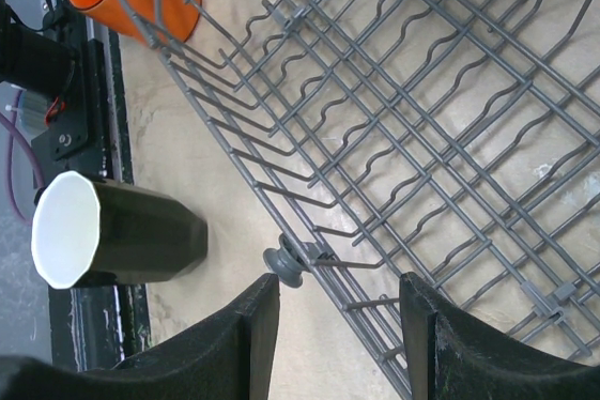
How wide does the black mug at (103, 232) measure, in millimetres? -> Around 75 millimetres
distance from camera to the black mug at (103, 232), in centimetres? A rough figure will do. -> Around 28 centimetres
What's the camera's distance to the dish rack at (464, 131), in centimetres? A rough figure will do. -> Around 28 centimetres
